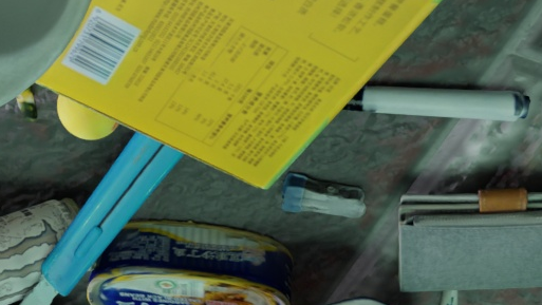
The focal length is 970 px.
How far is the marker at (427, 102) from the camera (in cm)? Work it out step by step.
Edge pixels: (351, 99), (529, 107)
Actual size parallel to the image plane ≈ 10.6 cm
Size in the image = √((529 - 351)² + (107 - 99)²) = 178 px
Distance from the camera = focal length × actual size / size in the image = 970 × 10.6 / 178 = 57.8 cm
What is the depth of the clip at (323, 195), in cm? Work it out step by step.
Edge pixels: (281, 192), (364, 200)
Actual size parallel to the image plane ≈ 5.6 cm
Size in the image = √((364 - 281)² + (200 - 192)²) = 83 px
Distance from the camera = focal length × actual size / size in the image = 970 × 5.6 / 83 = 65.4 cm
